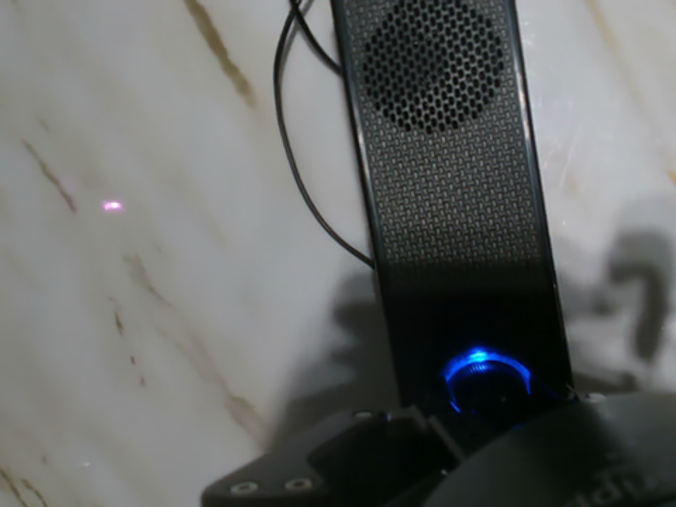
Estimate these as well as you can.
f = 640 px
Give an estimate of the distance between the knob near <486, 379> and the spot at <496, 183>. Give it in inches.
2.4 inches
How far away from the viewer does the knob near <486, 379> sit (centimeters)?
It's roughly 20.7 centimeters from the lens.
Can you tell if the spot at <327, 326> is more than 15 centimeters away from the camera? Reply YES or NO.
YES
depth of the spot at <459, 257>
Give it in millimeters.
Its depth is about 212 millimeters.
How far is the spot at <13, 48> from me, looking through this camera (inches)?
Depth: 11.7 inches.
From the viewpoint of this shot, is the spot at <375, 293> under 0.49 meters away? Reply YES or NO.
YES
